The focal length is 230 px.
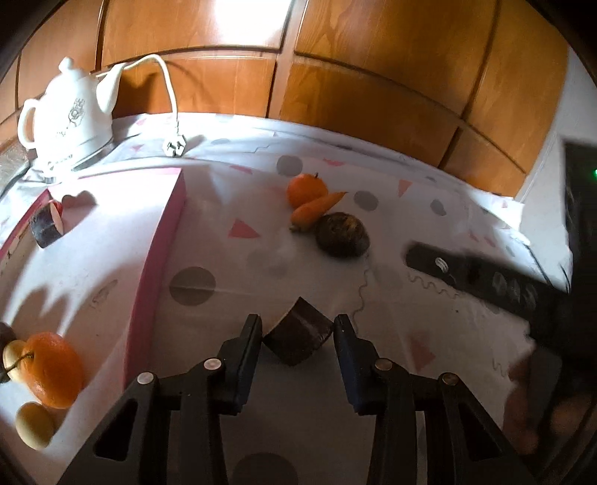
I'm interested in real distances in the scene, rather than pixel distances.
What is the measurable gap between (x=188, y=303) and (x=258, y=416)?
7.5 centimetres

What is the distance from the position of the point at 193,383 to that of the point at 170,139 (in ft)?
0.954

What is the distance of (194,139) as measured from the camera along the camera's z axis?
0.294 meters

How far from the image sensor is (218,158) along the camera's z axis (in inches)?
9.54

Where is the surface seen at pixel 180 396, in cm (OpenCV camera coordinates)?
(-4.1, 4.8, 6.3)

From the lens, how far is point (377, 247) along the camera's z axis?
0.685 feet

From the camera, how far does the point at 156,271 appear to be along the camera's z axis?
12.1 centimetres

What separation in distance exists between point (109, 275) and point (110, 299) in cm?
2.1

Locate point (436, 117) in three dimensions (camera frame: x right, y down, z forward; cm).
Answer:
(28.2, -28.7, 33.0)

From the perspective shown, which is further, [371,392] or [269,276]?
[269,276]

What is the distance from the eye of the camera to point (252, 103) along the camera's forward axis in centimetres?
32.3

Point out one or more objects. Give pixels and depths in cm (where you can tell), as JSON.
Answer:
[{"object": "dark brown cut chunk", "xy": [299, 338], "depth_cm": 10.3}, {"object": "dark round root", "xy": [343, 235], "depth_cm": 17.3}, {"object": "carrot", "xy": [317, 209], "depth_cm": 18.8}, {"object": "pink-edged white tray", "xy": [161, 242], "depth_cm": 12.7}, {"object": "white kettle", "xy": [69, 117]}]

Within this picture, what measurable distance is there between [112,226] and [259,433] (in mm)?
186

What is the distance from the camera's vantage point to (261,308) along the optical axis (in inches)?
5.30

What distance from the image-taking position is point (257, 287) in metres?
0.145

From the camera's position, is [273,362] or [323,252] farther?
[323,252]

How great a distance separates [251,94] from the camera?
309 millimetres

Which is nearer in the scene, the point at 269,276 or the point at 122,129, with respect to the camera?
the point at 269,276
